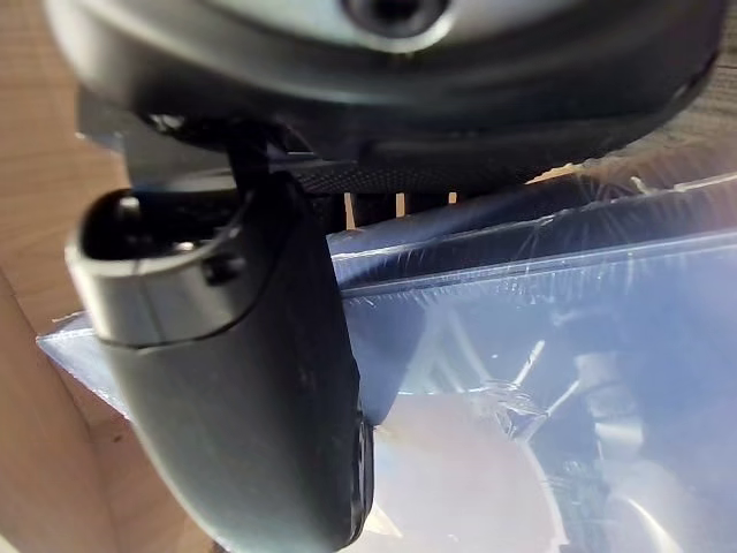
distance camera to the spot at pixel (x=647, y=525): 132mm
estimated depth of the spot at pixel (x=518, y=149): 62mm
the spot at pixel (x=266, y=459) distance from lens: 71mm
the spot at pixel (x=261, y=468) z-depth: 70mm
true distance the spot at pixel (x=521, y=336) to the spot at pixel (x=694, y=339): 40mm
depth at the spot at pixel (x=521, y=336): 96mm
